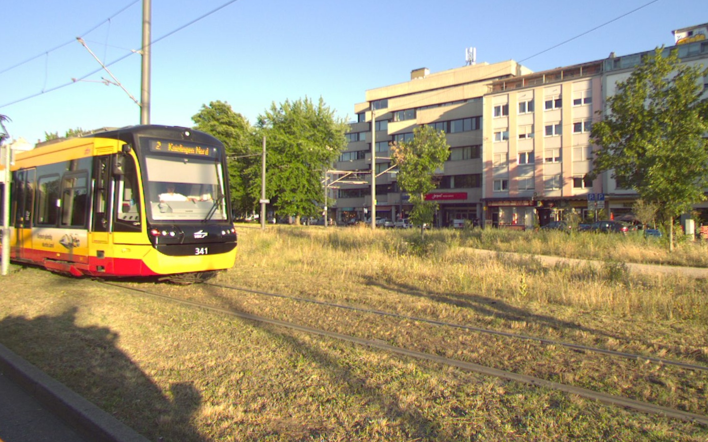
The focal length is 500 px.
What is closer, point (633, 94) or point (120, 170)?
point (120, 170)

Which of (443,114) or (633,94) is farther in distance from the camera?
(443,114)

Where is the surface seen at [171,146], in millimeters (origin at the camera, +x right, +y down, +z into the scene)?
(-3997, -1605, 11160)

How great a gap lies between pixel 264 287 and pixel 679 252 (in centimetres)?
1378

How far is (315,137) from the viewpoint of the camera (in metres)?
60.8

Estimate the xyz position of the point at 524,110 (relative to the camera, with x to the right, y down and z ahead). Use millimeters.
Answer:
(19948, -12470, 56287)

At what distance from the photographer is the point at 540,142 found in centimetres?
5475

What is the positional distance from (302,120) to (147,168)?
2010 inches

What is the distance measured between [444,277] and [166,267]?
20.7ft

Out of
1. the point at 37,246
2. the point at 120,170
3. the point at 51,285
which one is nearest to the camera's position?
the point at 51,285

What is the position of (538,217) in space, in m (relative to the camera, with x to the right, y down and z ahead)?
(21.23, -0.41, 55.63)

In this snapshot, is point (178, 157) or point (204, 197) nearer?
point (178, 157)

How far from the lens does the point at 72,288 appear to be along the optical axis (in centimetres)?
1047

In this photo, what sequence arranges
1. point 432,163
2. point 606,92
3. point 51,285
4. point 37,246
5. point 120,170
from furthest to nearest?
1. point 606,92
2. point 432,163
3. point 37,246
4. point 120,170
5. point 51,285

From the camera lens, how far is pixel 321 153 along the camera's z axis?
58.3m

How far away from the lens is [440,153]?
1691 cm

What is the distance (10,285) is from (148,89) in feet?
28.8

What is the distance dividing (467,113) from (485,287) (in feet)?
202

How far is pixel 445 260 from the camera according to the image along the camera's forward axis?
15.4 meters

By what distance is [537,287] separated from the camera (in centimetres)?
1009

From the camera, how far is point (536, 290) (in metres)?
9.73

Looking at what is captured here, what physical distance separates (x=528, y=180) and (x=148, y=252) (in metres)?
52.2

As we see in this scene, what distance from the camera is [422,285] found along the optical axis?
1050 centimetres
